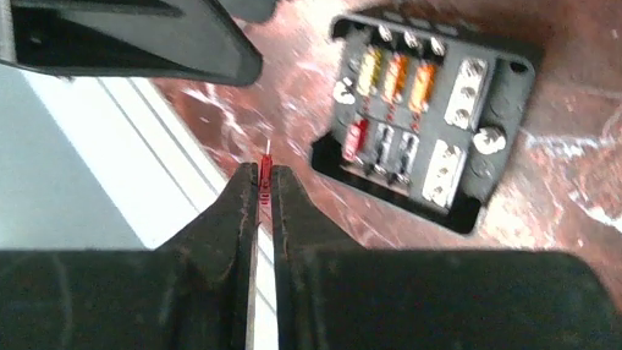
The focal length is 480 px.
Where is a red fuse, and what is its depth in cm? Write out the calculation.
Position in the image: (356, 136)
Edges: (348, 160), (362, 119)
Size in pixels = √((362 - 348)² + (160 - 119)²) = 43 px
Actual size ≈ 2.1 cm
Distance = focal length × actual size / size in pixels = 480 × 2.1 / 43 = 23.4 cm
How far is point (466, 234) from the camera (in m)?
0.209
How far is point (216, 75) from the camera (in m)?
0.164
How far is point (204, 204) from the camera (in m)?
0.356
